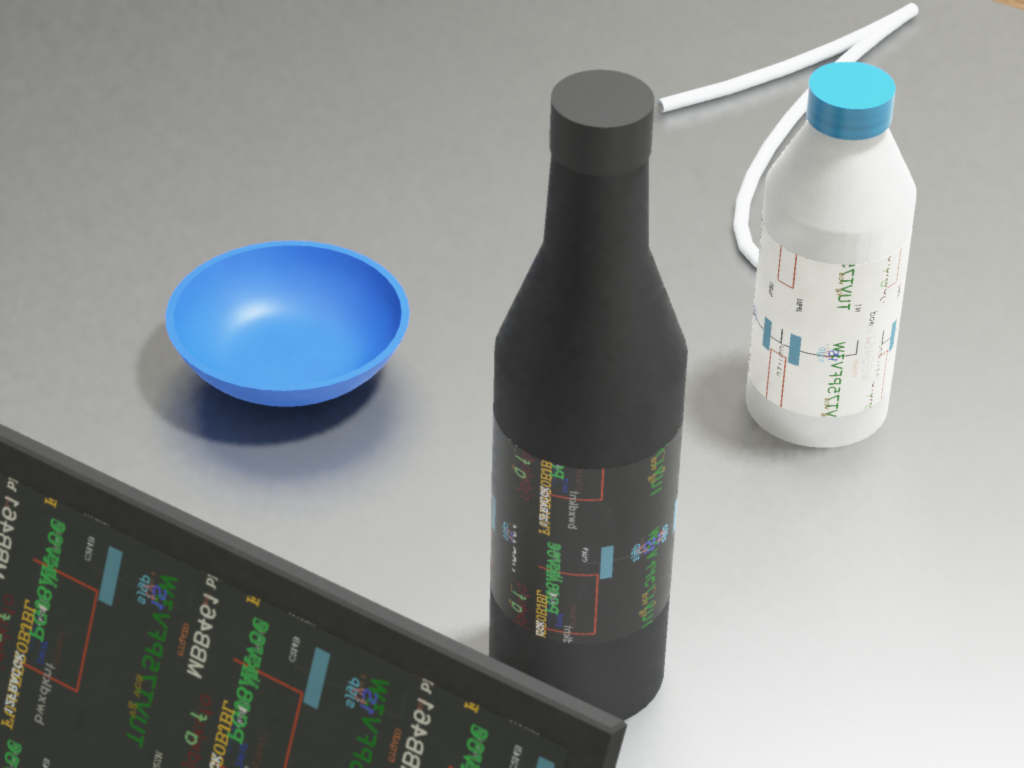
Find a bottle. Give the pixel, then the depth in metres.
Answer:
[589,418], 0.853 metres

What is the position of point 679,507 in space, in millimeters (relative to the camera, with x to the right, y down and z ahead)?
(61, 45, 1025)

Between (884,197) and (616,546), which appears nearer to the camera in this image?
(616,546)

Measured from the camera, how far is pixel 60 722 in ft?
2.384

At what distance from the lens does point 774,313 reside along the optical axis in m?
1.025

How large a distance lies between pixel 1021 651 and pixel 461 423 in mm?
227

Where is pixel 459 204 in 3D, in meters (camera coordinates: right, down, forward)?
(-0.022, -0.074, 1.168)

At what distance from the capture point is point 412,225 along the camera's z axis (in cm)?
115.6

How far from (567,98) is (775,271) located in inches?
8.62

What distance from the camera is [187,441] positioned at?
1.048 metres

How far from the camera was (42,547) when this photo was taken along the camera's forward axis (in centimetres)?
71.9

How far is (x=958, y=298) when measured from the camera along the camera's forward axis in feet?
3.689

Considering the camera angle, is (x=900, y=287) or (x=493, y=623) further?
(x=900, y=287)

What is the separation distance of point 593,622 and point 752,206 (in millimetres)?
311

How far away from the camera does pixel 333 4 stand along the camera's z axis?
1286mm

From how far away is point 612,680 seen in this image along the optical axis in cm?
92.7

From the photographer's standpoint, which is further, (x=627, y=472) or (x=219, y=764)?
(x=627, y=472)

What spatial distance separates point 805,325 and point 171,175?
0.303m
